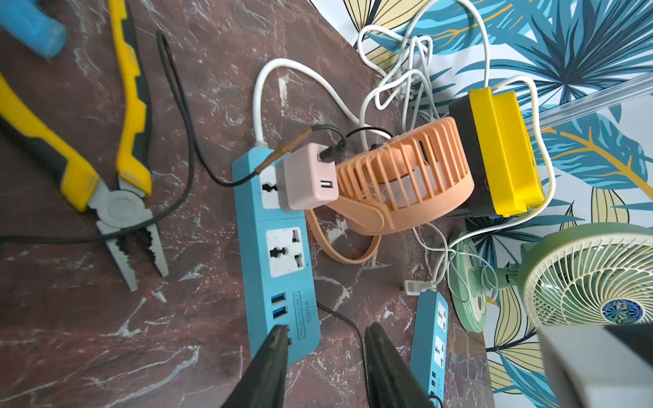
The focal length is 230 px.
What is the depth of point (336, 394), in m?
0.23
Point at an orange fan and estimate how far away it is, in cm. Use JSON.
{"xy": [407, 172], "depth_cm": 19.4}
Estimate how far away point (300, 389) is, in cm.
20.5
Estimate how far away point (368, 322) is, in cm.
28.7
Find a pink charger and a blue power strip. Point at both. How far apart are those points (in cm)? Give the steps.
Pink charger: pixel (306, 181), depth ≈ 16.4 cm
Blue power strip: pixel (276, 247), depth ≈ 18.2 cm
Offset in the image plane ≈ 5.4 cm
Depth offset = 18.2 - 16.4 = 1.8 cm
Total distance = √(offset in the image plane² + depth offset²) = √(5.4² + 1.8²) = 5.7 cm
